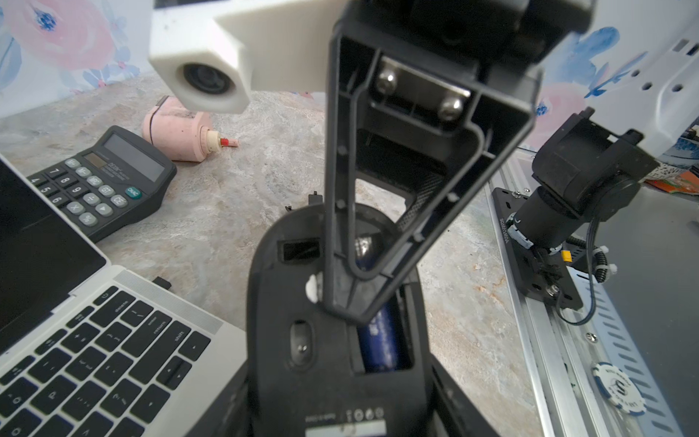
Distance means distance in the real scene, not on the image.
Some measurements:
How far would I have to move to get from the spot at pixel (451,409) to the spot at pixel (154,265) in a straight line? Round it.
Roughly 11 inches.

Measure the straight-line distance from the spot at pixel (96,394) to the spot at pixel (556,358). Round it.
Roughly 15 inches.

Tell me the distance from the viewpoint to the spot at pixel (556,358). Round it.
Roughly 10 inches.

Quick check: how far is the spot at pixel (310,141) from the spot at pixel (575,132)? Round it.
Roughly 14 inches.

Estimate how far from the lens the spot at pixel (96,394) is. Round it.
Roughly 6 inches.

Give me the depth of the spot at pixel (575,132). Round it.
Roughly 11 inches.

